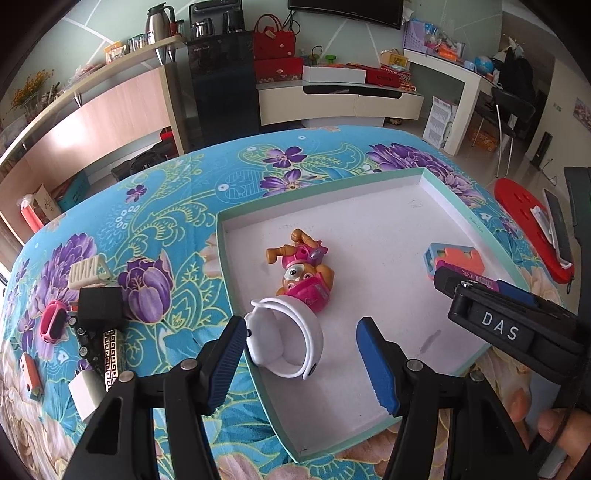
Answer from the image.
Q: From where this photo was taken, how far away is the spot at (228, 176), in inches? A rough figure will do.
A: Depth: 12in.
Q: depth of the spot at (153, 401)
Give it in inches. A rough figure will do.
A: Estimated at 2in.
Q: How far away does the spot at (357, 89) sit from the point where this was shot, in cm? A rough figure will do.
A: Depth: 113cm.
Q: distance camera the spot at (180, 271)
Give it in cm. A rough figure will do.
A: I'd say 21cm.
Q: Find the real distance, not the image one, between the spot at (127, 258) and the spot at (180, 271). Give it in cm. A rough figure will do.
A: ~9cm
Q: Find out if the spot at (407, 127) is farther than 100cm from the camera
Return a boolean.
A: true
